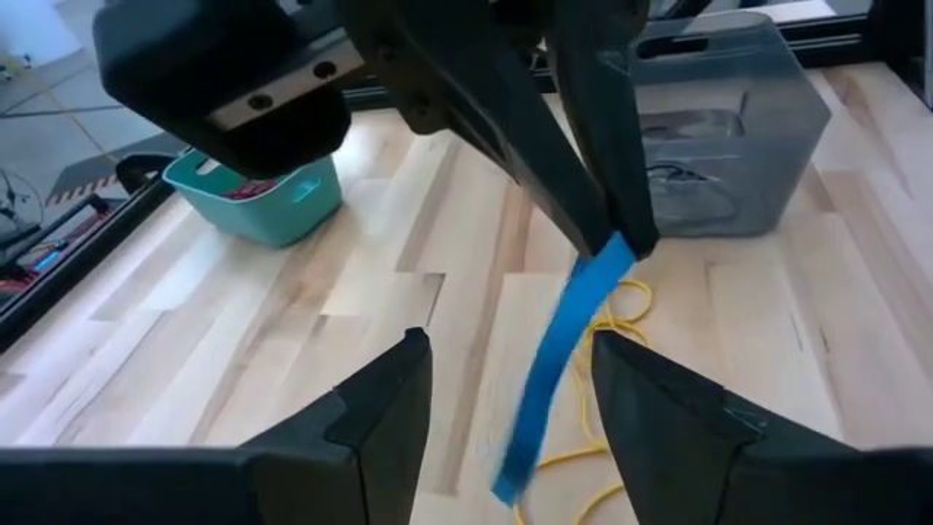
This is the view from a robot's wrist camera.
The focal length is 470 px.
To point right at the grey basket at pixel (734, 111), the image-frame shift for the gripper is up.
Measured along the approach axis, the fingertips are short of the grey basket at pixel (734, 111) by 35 centimeters.
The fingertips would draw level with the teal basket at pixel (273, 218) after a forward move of 28 centimeters.
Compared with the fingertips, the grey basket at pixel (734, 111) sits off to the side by 23 centimeters right.
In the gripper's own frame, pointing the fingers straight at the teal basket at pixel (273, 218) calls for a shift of 17 centimeters left and 4 centimeters down.
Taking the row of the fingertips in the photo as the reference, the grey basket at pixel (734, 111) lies above it.
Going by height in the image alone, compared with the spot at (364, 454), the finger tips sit higher.
